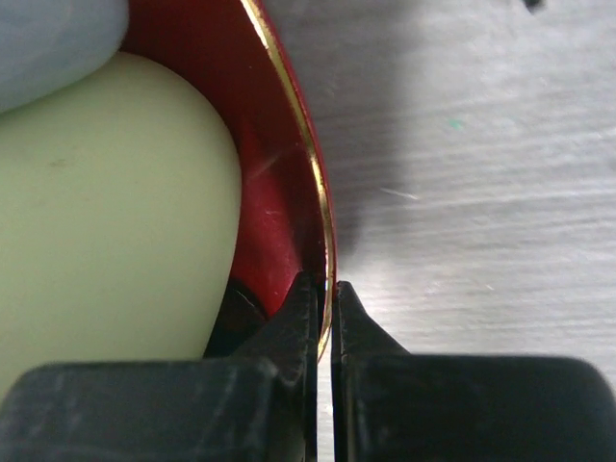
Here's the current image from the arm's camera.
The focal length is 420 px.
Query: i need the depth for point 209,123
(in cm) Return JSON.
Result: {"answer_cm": 10.9}
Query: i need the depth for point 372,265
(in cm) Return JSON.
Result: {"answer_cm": 14.8}
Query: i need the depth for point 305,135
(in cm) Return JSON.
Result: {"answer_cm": 10.5}
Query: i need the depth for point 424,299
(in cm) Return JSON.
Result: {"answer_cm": 15.6}
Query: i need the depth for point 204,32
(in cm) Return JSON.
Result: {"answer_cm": 9.9}
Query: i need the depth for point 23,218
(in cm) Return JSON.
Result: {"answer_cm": 8.1}
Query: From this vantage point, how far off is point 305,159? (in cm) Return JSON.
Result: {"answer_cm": 10.9}
